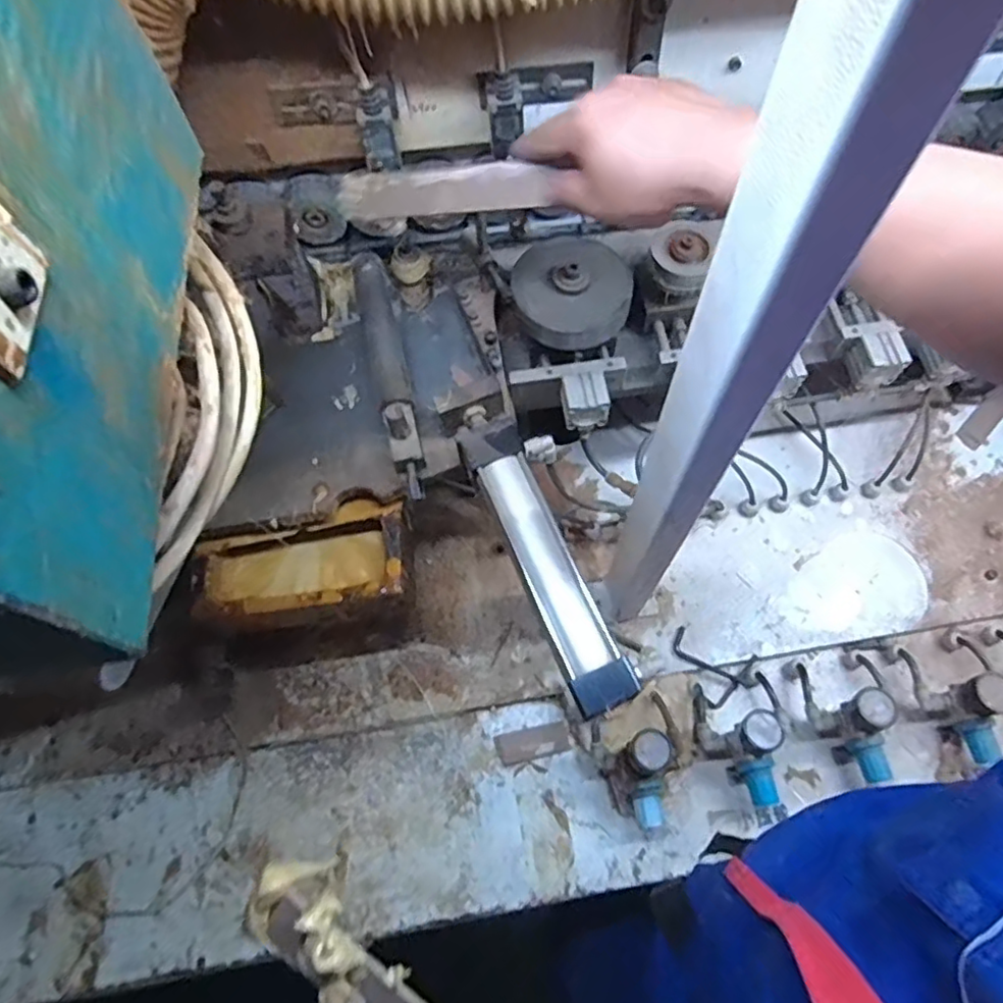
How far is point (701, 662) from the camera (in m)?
0.720
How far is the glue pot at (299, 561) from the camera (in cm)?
60.1
